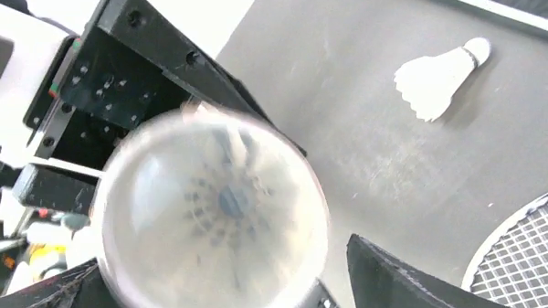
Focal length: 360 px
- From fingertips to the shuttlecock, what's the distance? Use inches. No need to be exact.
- That's about 13 in.
